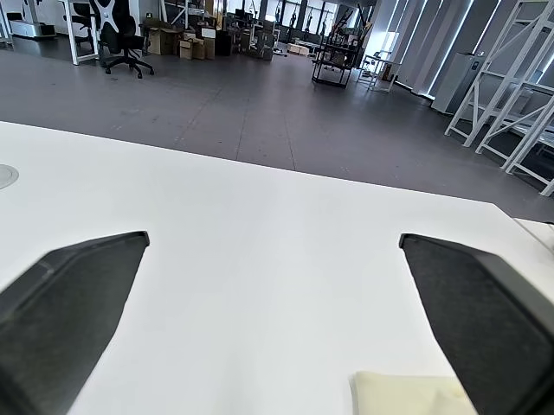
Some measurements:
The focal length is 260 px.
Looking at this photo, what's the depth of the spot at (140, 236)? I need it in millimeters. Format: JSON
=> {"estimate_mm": 100}
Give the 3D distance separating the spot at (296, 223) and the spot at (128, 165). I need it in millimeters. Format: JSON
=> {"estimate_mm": 225}
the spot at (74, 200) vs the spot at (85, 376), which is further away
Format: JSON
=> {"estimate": "spot at (74, 200)"}
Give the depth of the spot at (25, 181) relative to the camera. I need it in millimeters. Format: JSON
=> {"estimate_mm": 271}
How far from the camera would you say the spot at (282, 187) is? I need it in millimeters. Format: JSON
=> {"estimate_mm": 373}
